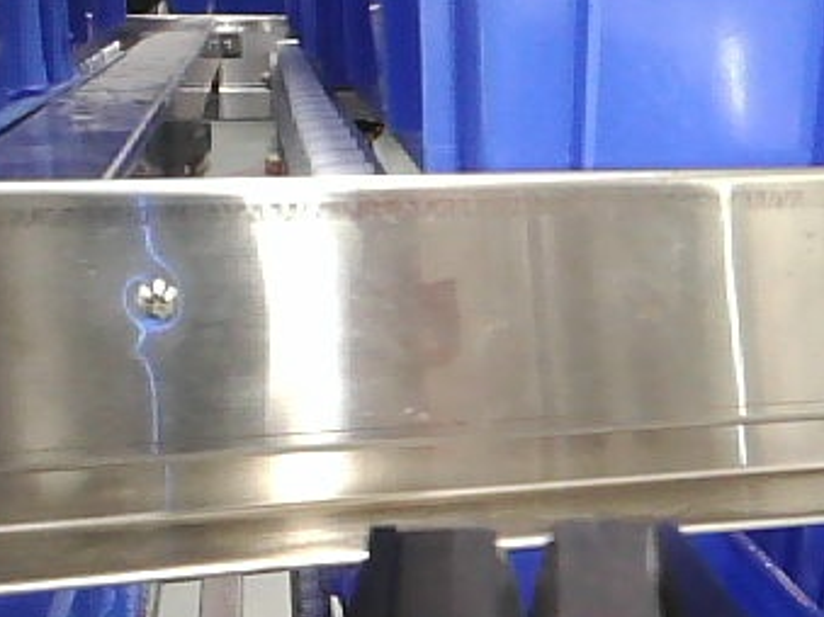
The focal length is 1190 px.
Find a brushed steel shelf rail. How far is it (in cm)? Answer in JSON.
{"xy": [171, 377], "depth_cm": 27.2}
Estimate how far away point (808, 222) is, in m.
0.30
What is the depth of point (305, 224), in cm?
27.7
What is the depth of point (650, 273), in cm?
29.6
